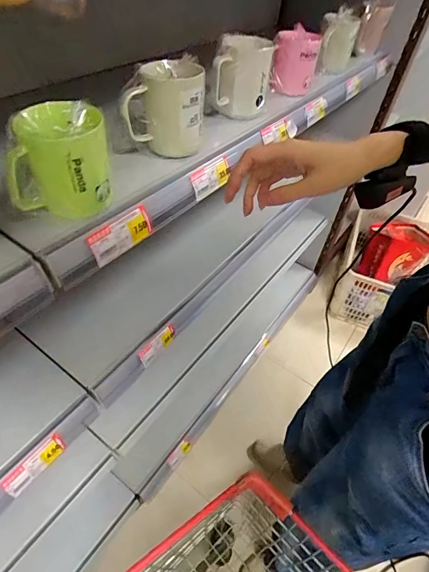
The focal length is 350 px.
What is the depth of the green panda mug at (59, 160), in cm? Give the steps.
Endpoints: (66, 100), (67, 218)
Physical span: about 12.8 cm
Span in the image = sqrt((67 - 66)^2 + (218 - 100)^2) = 118 px
Distance = focal length * physical span / span in the image = 350 * 12.8 / 118 = 38.0 cm
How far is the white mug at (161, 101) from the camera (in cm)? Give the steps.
Endpoints: (164, 59), (164, 158)
Physical span: about 13.7 cm
Span in the image = 158 - 59 = 99 px
Distance = focal length * physical span / span in the image = 350 * 13.7 / 99 = 48.4 cm
